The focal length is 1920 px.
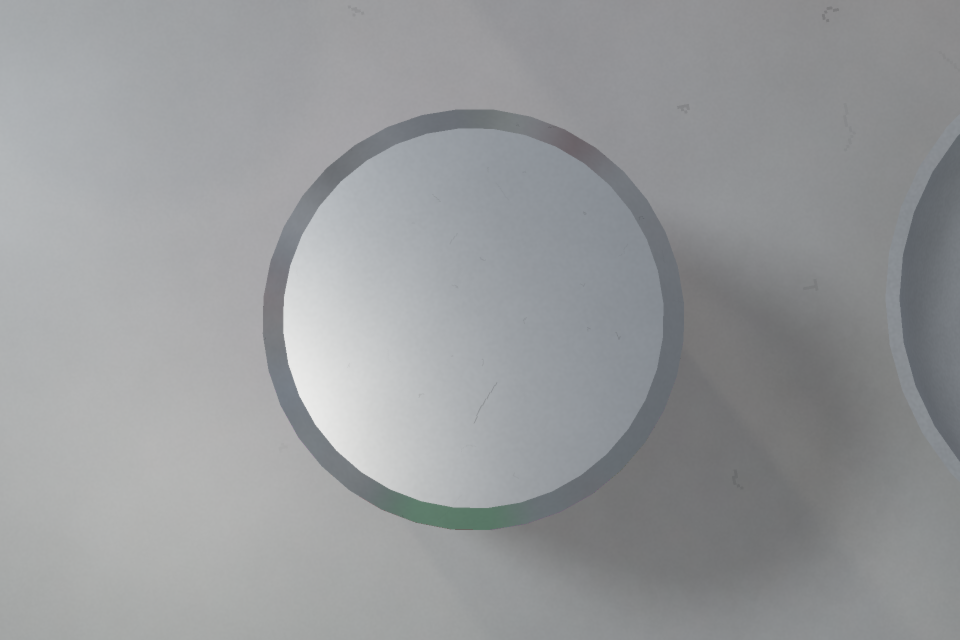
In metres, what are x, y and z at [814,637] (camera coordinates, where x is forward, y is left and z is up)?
(0.439, -0.076, -0.073)

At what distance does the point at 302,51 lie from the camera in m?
0.445

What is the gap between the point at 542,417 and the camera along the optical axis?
1.086 feet

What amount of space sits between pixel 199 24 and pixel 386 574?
134 mm

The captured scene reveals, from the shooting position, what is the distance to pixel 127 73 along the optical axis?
445 mm

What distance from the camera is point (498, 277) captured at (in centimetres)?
33.2

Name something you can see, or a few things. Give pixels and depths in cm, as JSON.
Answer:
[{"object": "can", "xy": [473, 319], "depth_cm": 33.2}]

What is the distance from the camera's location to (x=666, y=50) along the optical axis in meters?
0.445

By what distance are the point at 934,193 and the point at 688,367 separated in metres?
0.068

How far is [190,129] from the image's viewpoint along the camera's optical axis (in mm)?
444

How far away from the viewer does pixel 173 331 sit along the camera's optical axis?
44.2cm

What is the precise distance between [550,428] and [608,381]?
13 mm

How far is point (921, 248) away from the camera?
42.2 cm

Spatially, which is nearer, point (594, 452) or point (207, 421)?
point (594, 452)

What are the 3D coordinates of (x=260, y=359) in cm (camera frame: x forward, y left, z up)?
(44.2, 5.1, -0.9)

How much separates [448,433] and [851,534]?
0.475 feet

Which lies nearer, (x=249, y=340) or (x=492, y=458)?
(x=492, y=458)
